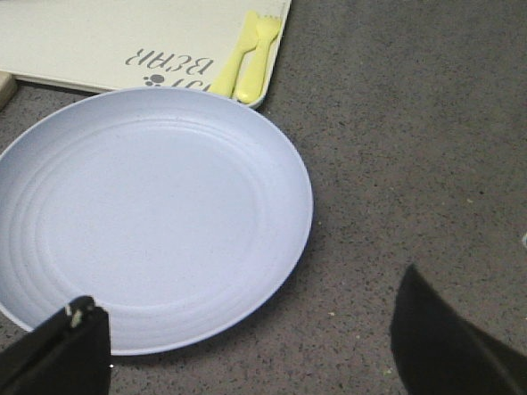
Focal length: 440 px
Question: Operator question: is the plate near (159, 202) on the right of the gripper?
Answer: No

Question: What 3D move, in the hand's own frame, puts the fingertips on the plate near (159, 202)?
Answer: Left: 6.5 cm, then down: 4.5 cm, then forward: 21.4 cm

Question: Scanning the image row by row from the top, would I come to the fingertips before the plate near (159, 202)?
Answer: No

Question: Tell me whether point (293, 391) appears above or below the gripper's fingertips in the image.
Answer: Below

